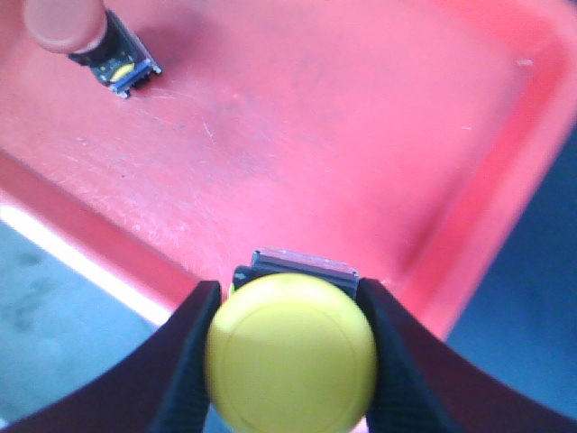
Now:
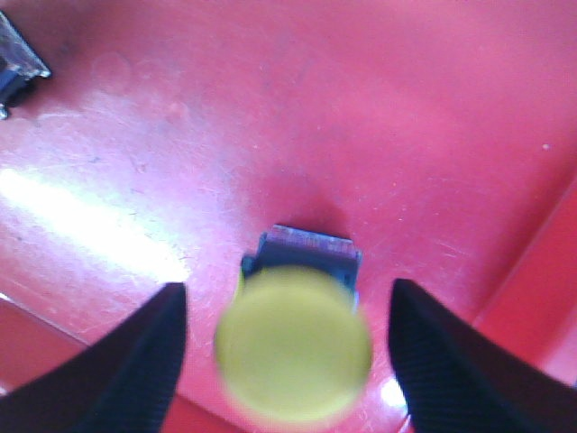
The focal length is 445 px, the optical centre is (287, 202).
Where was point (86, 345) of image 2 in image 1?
[158, 251]
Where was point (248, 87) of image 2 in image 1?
[283, 85]
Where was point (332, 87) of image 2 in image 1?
[336, 87]
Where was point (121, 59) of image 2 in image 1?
[205, 65]
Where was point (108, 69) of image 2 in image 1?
[197, 71]
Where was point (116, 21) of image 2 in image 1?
[205, 43]
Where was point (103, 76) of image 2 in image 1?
[193, 74]
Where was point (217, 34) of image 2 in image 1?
[267, 53]
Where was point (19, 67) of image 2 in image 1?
[146, 62]
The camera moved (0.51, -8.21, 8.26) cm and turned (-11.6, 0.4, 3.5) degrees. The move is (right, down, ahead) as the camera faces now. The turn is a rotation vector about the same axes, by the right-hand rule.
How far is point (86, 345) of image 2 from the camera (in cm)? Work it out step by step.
Same point in image 1: (158, 251)
Lens distortion: small
Without the rotation = (158, 251) rotated by (11.6, -0.4, -3.5) degrees = (156, 169)
Parallax in y = 169 − 345 = -176 px
Pixels from centre = 169 − 202 = -33 px
Depth = (focal length × move down − pixels from centre × move ahead) ÷ parallax = (445 × (-8.21) − (-33) × 8.26) ÷ (-176) = (-3653.45 − (-272.58)) ÷ (-176) = -3380.87 ÷ (-176) = 19.2 cm
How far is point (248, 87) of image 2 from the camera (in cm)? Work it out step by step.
Same point in image 1: (283, 85)
Lens distortion: small
Without the rotation = (283, 85) rotated by (11.6, -0.4, -3.5) degrees = (269, -18)
Parallax in y = -18 − 87 = -105 px
Pixels from centre = -18 − 202 = -220 px
Depth = (focal length × move down − pixels from centre × move ahead) ÷ parallax = (445 × (-8.21) − (-220) × 8.26) ÷ (-105) = (-3653.45 − (-1817.2)) ÷ (-105) = -1836.25 ÷ (-105) = 17.5 cm
